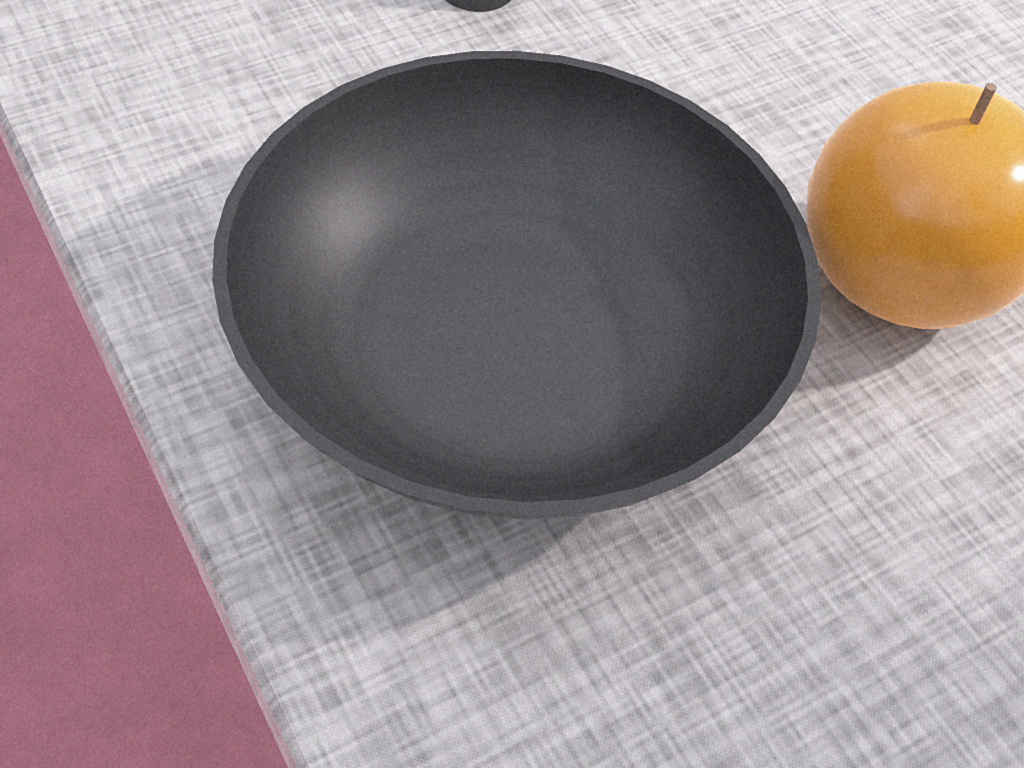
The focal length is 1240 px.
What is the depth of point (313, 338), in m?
0.291
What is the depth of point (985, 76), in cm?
37.9
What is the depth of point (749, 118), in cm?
36.1
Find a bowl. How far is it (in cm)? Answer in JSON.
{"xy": [516, 283], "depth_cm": 31.4}
